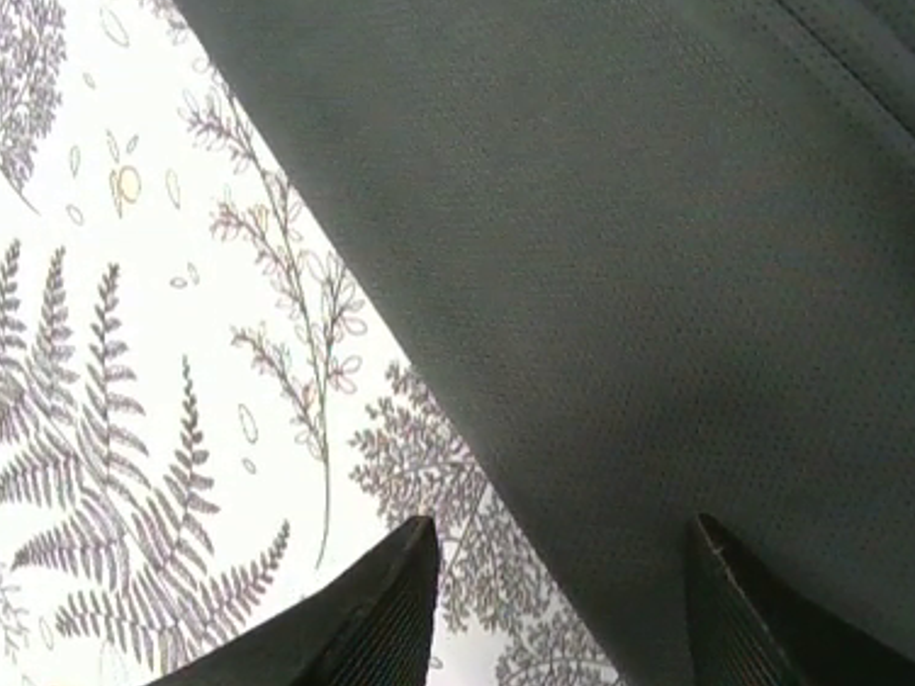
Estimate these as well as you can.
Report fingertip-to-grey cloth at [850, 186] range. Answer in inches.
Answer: around 2.6 inches
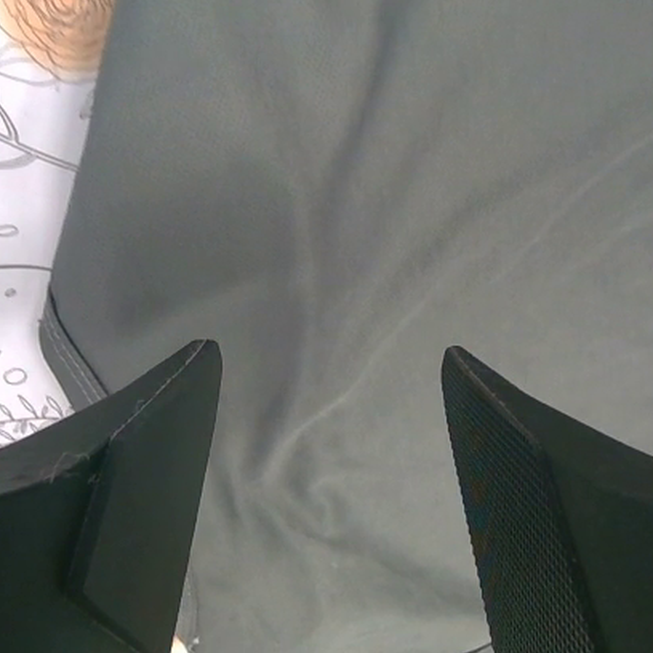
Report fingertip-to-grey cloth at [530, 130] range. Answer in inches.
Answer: around 4.9 inches
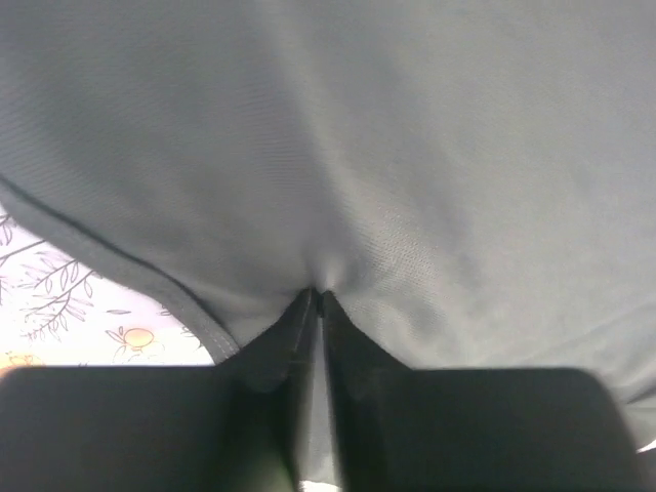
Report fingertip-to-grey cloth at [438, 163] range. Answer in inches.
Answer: around 2.5 inches
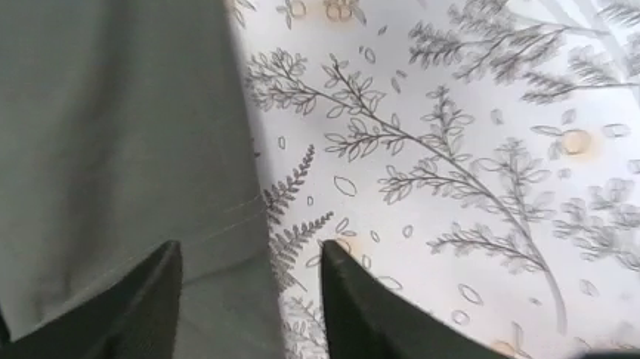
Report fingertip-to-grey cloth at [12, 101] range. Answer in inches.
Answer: around 5.7 inches
